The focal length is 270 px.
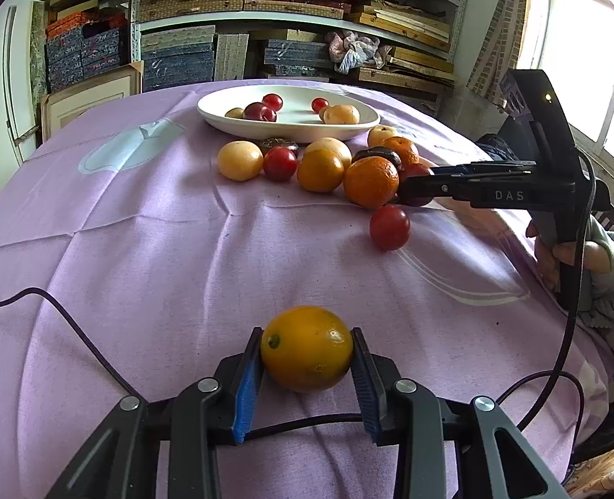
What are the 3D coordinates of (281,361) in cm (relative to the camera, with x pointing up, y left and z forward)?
(-4.2, 1.0, 9.5)

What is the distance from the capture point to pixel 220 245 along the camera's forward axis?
172 mm

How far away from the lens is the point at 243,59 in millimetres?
1155

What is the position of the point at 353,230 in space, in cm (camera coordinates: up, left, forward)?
(1.4, -3.4, 19.9)

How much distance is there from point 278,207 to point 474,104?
178.6cm

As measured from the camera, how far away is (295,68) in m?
1.232

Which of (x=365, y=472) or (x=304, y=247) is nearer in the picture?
(x=365, y=472)

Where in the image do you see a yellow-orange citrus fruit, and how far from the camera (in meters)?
(306, 347), 0.095 meters

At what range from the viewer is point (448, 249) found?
0.201 m

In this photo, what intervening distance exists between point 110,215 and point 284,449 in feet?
0.691

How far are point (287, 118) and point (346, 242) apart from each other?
0.254m

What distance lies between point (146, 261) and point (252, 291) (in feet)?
0.246

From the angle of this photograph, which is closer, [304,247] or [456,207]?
[304,247]

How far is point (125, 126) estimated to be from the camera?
0.343 meters

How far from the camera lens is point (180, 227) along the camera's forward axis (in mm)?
179

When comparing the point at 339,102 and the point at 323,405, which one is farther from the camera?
the point at 339,102

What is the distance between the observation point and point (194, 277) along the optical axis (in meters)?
0.150

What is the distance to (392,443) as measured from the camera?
0.060 m
